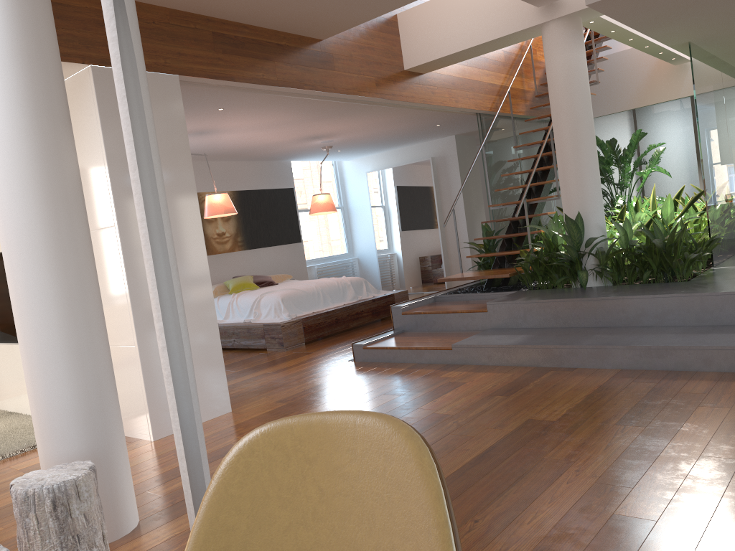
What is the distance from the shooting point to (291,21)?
15.5 feet

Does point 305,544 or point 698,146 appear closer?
point 305,544

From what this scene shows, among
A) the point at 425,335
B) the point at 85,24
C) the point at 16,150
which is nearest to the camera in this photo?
the point at 16,150

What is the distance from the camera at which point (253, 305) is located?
23.5ft

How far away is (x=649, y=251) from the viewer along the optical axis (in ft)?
16.2

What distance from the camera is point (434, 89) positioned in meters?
6.53

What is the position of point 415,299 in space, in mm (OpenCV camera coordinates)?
(468, 232, 6154)

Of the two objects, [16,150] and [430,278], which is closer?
[16,150]

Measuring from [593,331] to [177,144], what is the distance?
3136 millimetres

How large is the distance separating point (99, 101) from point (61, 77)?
4.22 ft

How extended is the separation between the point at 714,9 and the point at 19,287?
4644 millimetres

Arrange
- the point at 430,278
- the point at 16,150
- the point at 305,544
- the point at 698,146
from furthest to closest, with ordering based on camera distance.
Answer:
the point at 430,278 > the point at 698,146 > the point at 16,150 > the point at 305,544

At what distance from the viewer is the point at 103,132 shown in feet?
12.3

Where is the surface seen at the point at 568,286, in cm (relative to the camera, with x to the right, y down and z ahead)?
(181, 10, 573)

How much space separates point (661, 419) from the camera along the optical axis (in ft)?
9.91

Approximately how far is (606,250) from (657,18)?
182 cm

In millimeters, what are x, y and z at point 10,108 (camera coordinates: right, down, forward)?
(-1331, -622, 2373)

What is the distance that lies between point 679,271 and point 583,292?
0.71m

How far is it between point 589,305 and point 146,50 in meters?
3.51

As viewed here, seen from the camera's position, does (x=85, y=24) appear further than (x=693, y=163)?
No

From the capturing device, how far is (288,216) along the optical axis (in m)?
9.75

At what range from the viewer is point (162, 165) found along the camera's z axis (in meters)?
4.05

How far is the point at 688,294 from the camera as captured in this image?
4.25 metres
